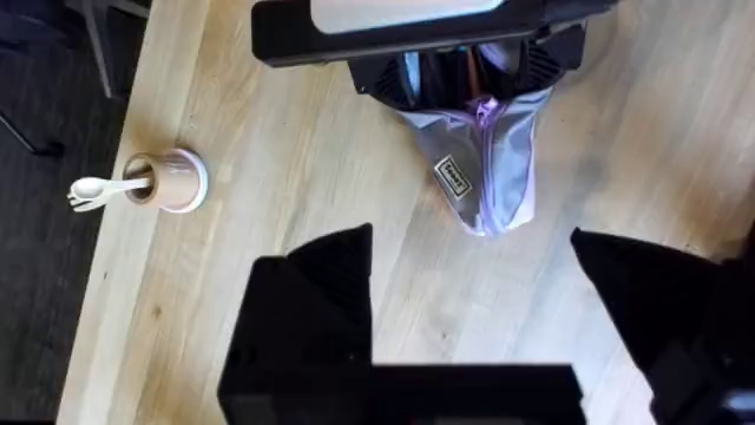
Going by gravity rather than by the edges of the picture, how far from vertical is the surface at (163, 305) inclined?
90 deg
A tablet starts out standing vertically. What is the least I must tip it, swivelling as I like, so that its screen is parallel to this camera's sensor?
74 deg
